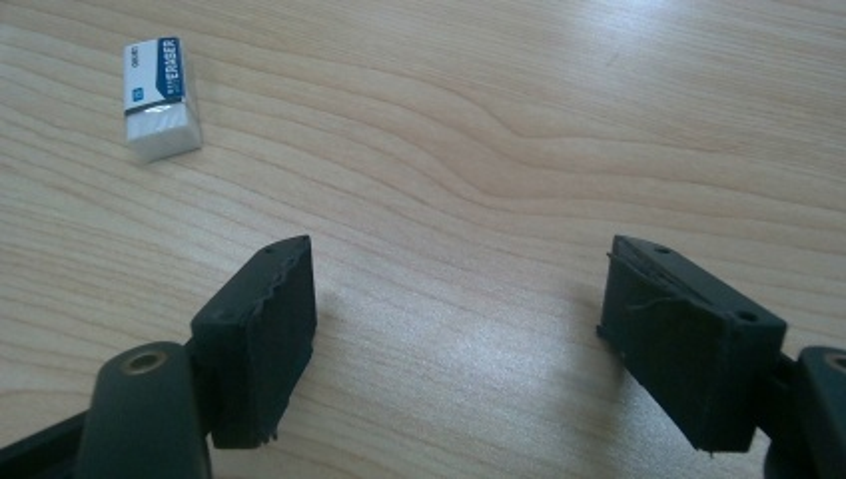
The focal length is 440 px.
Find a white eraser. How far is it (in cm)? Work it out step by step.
Pixel: (160, 106)
Endpoints: (125, 105), (191, 92)
Apparent size = √((191 - 125)² + (105 - 92)²) = 67 px
True size ≈ 1.9 cm
Depth = focal length × true size / apparent size = 440 × 1.9 / 67 = 12.5 cm
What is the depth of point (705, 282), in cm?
7.1
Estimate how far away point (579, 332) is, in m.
0.11
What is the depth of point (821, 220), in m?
0.12
